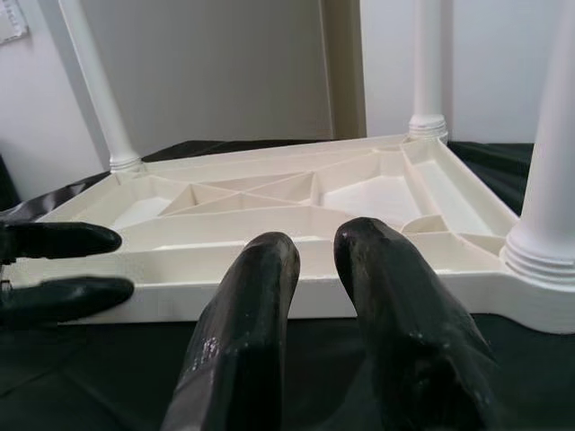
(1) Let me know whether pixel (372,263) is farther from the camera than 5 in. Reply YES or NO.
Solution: NO
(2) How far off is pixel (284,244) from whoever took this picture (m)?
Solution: 0.087
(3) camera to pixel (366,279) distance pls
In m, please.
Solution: 0.074
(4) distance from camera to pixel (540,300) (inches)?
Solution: 7.4
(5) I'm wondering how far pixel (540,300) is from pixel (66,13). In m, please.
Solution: 0.609
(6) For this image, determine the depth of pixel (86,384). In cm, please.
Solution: 20.9
